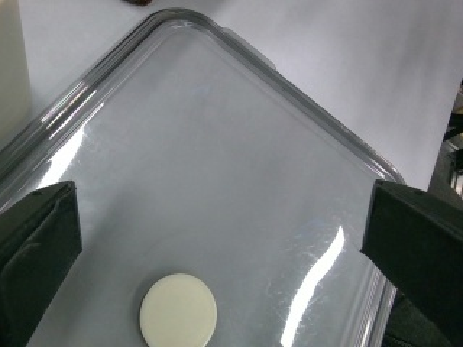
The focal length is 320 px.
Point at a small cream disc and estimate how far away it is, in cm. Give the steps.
Location: (178, 305)
Edge pixels: (141, 310), (216, 310)
Span in the image = 216 − 141 = 75 px
True span ≈ 3.4 cm
Distance from the camera = focal length × true span ÷ span in the image = 320 × 3.4 ÷ 75 = 14.5 cm
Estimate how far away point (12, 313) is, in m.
0.061
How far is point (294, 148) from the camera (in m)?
0.190
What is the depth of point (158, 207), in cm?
15.3
